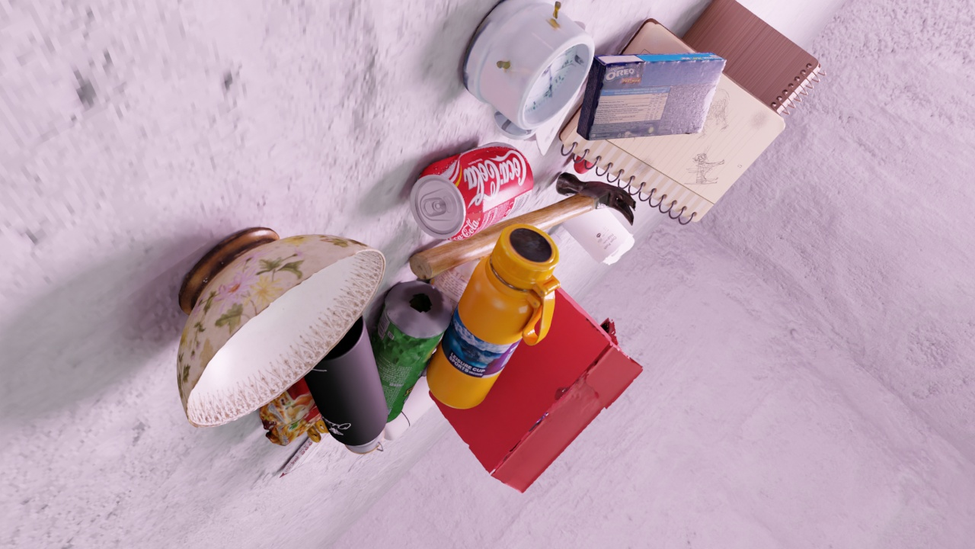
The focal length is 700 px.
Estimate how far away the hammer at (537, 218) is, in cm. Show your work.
Edge pixels: (408, 263), (635, 201)
Real size parallel to the image plane ≈ 26.5 cm
Apparent size = sqrt((635 - 408)^2 + (263 - 201)^2) = 235 px
Distance from the camera = focal length * real size / apparent size = 700 * 26.5 / 235 = 78.9 cm
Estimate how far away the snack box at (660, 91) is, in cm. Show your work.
Edge pixels: (583, 98), (714, 94)
Real size parallel to the image plane ≈ 13.3 cm
Apparent size = sqrt((714 - 583)^2 + (98 - 94)^2) = 131 px
Distance from the camera = focal length * real size / apparent size = 700 * 13.3 / 131 = 71.1 cm
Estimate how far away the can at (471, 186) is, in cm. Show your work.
Edge pixels: (415, 220), (529, 162)
Real size parallel to the image plane ≈ 10.5 cm
Apparent size = sqrt((529 - 415)^2 + (220 - 162)^2) = 128 px
Distance from the camera = focal length * real size / apparent size = 700 * 10.5 / 128 = 57.4 cm
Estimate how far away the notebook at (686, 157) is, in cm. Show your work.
Edge pixels: (623, 49), (760, 155)
Real size parallel to the image plane ≈ 19.5 cm
Apparent size = sqrt((760 - 623)^2 + (155 - 49)^2) = 173 px
Distance from the camera = focal length * real size / apparent size = 700 * 19.5 / 173 = 78.9 cm
